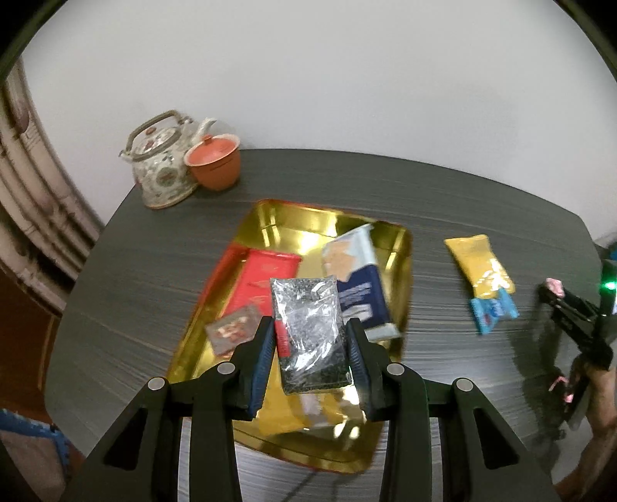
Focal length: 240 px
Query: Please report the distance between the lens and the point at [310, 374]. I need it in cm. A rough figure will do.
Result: 10 cm
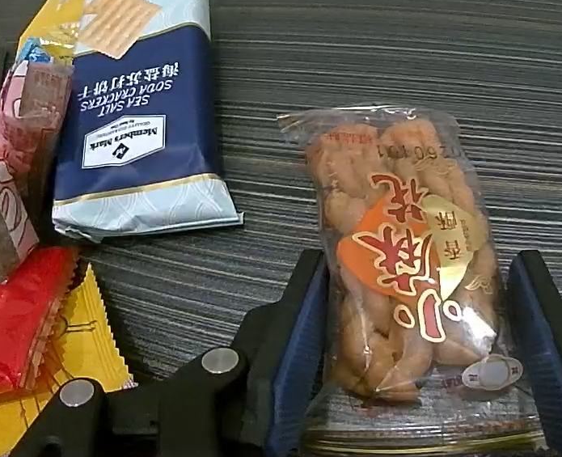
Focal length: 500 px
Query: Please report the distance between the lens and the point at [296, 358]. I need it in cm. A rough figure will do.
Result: 9 cm
